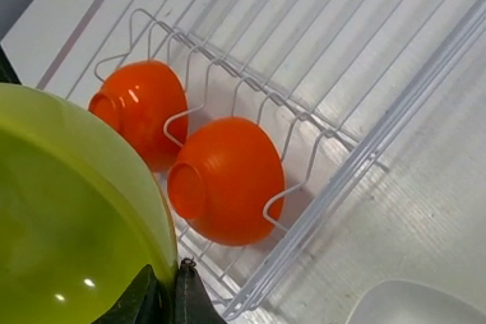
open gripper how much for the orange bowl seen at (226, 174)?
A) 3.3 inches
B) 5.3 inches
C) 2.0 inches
A

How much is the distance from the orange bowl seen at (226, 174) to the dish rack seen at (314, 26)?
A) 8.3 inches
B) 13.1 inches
A

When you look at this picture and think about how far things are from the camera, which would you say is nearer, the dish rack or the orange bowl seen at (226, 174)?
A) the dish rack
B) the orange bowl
B

